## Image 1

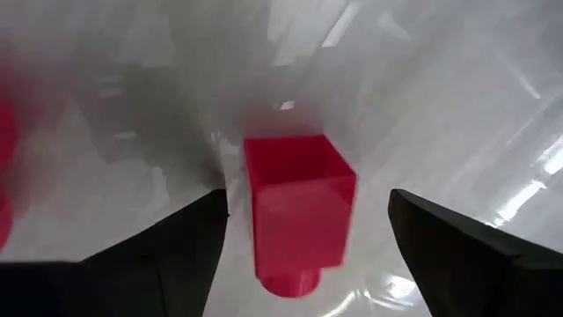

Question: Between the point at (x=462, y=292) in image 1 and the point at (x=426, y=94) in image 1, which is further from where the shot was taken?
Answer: The point at (x=426, y=94) in image 1.

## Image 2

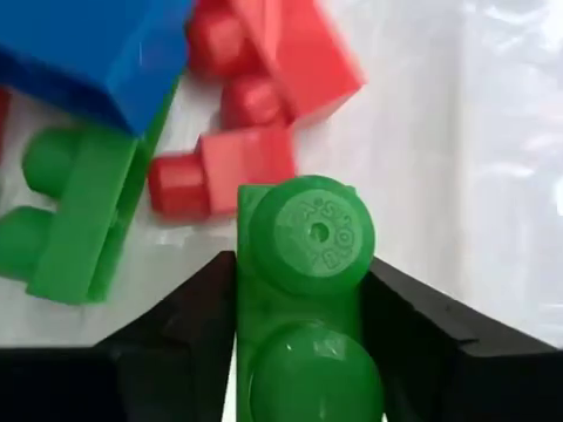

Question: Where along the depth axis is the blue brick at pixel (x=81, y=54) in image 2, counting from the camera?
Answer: 4.1 in.

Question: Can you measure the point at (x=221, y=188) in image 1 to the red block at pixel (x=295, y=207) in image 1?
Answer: 1.5 in.

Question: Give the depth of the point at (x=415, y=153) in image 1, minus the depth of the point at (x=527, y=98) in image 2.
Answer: -4.9 in.

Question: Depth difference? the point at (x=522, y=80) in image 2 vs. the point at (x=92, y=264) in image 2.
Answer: 5.0 in.

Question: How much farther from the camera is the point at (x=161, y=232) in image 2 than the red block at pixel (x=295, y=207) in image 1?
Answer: 3.0 in.

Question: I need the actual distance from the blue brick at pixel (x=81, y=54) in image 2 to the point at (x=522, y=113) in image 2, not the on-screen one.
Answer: 9.9 in.

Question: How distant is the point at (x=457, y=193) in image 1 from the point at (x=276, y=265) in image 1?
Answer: 4.0 in.

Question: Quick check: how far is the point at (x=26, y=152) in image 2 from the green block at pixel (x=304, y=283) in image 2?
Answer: 4.6 in.

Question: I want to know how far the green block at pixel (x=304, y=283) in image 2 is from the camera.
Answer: 3.1 in.

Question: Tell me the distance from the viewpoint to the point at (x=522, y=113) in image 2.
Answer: 9.7 in.

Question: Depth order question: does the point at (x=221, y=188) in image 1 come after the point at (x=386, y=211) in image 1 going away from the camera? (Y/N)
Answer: N.

